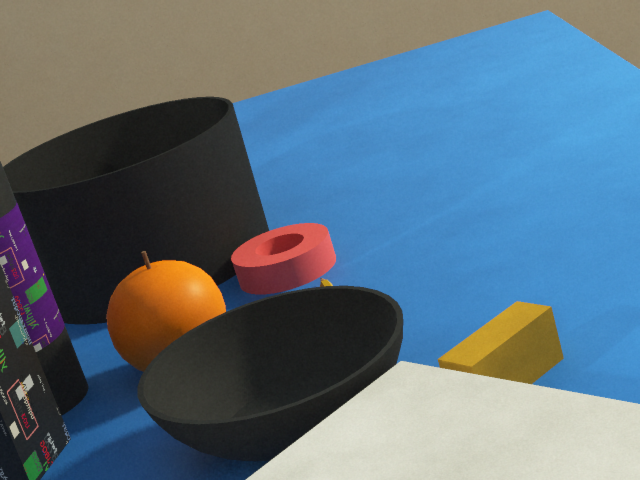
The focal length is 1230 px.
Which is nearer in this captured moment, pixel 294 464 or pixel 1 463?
pixel 294 464

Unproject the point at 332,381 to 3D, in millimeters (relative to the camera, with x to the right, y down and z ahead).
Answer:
(6, 70, 609)

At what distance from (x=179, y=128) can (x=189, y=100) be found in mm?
26

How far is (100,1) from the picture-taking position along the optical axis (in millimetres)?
3264

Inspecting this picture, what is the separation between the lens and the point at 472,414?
18.72 inches

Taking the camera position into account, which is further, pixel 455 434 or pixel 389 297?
pixel 389 297

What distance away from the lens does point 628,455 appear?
420mm

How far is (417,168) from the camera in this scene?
2.954ft

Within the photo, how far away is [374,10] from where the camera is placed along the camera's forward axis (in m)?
3.203

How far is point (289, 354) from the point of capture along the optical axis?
627 millimetres

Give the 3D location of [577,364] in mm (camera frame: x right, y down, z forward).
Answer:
(119, 57, 565)

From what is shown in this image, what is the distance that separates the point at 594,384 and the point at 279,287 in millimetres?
255

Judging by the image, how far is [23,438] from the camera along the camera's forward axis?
600mm

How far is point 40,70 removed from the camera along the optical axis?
10.995 ft

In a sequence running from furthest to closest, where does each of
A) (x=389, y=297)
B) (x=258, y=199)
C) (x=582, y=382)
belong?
(x=258, y=199)
(x=389, y=297)
(x=582, y=382)

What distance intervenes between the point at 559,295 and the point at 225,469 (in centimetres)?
19.8

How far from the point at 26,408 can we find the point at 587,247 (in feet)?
1.031
